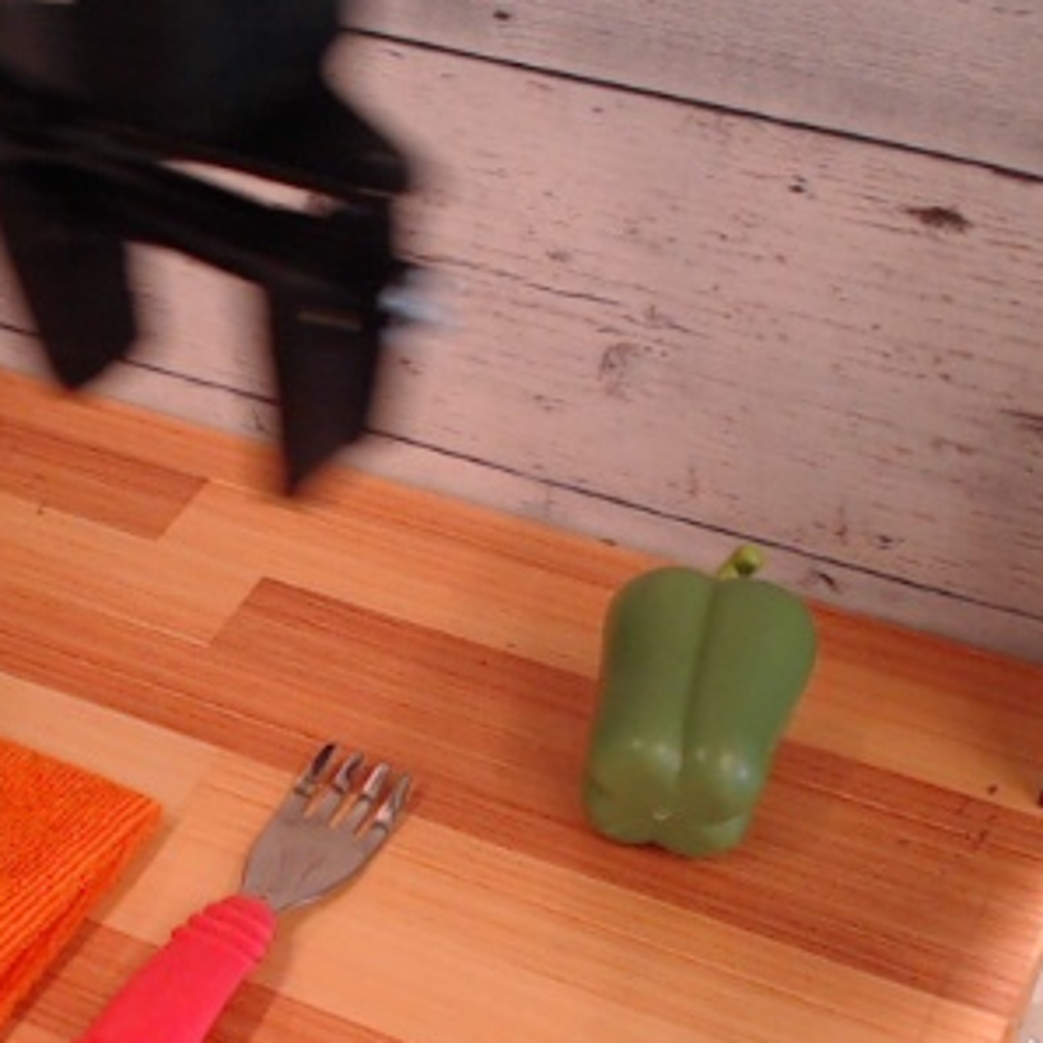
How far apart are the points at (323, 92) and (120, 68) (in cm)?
3.5
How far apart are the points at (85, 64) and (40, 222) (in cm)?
4.3
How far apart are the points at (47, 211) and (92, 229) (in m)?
0.017
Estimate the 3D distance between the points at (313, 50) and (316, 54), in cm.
0.1
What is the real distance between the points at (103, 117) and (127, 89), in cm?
0.9
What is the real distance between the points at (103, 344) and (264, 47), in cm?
8.2
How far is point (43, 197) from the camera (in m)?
0.387
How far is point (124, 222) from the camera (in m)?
0.383
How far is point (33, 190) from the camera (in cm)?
38.5
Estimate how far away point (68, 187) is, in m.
0.388
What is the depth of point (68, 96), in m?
0.362
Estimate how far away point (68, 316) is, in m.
0.409
